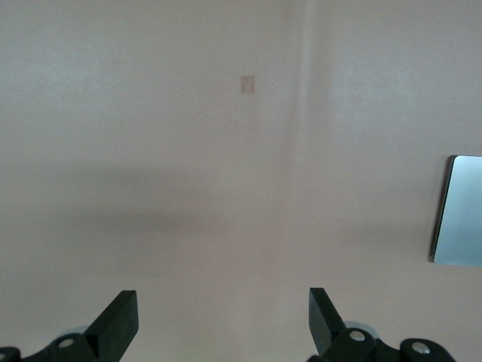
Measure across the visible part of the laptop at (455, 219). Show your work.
True span ~ 21.5 cm
Opposite edges: (455, 155), (455, 265)
Span in pixels = 265 - 155 = 110 px
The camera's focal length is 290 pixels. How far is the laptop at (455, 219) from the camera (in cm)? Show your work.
Depth = focal length * true span / span in pixels = 290 * 21.5 / 110 = 56.7 cm
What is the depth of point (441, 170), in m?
0.529
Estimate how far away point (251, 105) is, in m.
0.508
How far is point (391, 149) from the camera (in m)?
0.522
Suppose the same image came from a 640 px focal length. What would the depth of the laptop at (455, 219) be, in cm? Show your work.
Depth = focal length * true span / span in pixels = 640 * 21.5 / 110 = 125.1 cm
